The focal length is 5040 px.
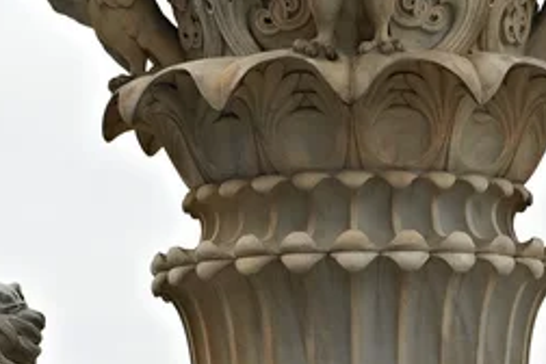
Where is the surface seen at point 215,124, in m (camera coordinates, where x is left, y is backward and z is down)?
(0.22, -19.46, -0.22)

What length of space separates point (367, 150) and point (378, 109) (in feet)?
0.57

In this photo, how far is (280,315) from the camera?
19.3 m

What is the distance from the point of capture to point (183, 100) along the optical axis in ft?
63.9

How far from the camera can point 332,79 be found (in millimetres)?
19011

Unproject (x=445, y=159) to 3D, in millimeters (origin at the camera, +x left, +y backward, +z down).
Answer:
(-661, -19336, -87)

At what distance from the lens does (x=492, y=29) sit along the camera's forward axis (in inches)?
759

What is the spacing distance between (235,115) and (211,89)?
0.92 feet

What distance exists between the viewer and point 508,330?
63.9 feet

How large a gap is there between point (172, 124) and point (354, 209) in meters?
0.84

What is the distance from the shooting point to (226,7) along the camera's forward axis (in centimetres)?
1922

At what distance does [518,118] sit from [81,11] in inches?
70.0

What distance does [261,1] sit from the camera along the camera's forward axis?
1923 centimetres

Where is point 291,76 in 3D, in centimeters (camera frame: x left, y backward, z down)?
(-7, -1915, -40)

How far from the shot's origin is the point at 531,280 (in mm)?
19570

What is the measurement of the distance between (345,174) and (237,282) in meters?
0.59

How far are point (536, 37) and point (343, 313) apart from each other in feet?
4.45

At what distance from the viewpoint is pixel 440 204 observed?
19.4m
